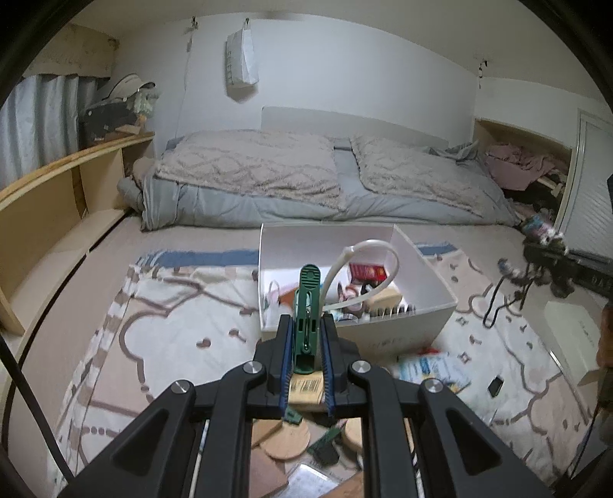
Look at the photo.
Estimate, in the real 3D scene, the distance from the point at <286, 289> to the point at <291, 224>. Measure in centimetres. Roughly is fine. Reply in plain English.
Around 13 cm, point to point.
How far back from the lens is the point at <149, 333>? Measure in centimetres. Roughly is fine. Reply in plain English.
Estimated at 34 cm.
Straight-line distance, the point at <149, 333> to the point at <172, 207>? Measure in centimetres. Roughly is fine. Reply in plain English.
Close to 47 cm.
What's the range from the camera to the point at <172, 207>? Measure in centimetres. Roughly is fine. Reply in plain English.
About 66 cm from the camera.
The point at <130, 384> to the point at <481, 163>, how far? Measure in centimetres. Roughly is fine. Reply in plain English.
Looks like 189 cm.
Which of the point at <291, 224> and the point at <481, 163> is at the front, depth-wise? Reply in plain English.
The point at <291, 224> is closest.
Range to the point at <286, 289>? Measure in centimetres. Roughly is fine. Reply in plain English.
The camera is 47 cm from the point at <286, 289>.
